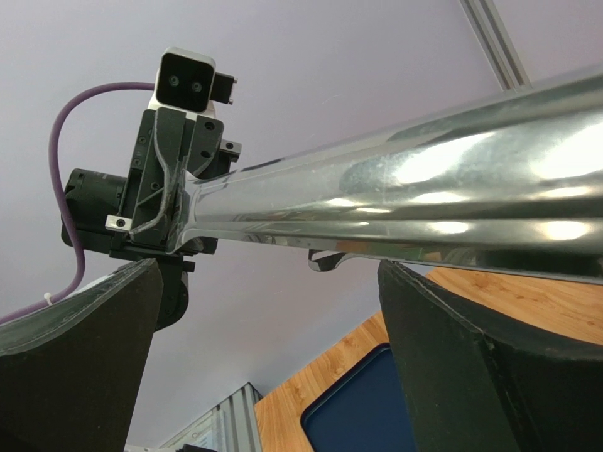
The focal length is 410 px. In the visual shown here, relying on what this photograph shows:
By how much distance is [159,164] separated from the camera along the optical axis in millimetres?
284

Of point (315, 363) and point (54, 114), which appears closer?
point (54, 114)

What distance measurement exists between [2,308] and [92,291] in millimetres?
713

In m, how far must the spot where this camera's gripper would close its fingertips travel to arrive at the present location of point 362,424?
0.491

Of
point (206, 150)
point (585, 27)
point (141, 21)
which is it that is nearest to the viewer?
point (206, 150)

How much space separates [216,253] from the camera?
70.2cm

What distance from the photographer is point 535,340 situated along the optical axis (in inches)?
3.08

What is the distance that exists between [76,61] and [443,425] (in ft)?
2.167

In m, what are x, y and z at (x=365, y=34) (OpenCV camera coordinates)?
(0.102, -0.307, 0.656)

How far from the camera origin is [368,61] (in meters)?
0.671

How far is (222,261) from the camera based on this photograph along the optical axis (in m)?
0.710

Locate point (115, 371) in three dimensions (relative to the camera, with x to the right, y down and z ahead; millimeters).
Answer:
(-50, 39, 104)

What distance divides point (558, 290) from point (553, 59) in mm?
382

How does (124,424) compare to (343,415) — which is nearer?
(124,424)

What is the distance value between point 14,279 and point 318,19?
651mm

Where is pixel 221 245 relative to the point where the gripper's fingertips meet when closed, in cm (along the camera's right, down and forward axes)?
(-12.9, 1.7, 55.3)

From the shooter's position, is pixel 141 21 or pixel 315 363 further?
pixel 315 363

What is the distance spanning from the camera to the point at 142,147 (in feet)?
0.959

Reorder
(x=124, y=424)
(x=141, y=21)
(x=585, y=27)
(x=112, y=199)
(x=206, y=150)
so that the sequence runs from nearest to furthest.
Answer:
(x=124, y=424) < (x=206, y=150) < (x=112, y=199) < (x=141, y=21) < (x=585, y=27)

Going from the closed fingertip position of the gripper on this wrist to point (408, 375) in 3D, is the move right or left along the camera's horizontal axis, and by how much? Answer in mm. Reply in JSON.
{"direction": "right", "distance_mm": 43}

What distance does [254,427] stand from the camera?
0.681m

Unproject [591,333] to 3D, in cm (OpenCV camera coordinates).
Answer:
(32.9, 12.2, 48.3)

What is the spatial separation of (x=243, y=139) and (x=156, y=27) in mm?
207

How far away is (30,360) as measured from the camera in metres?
0.067

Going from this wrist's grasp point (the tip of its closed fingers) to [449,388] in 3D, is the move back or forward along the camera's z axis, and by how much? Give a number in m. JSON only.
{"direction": "back", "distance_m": 0.054}

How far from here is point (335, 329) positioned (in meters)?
0.795

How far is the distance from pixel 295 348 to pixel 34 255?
1.622ft
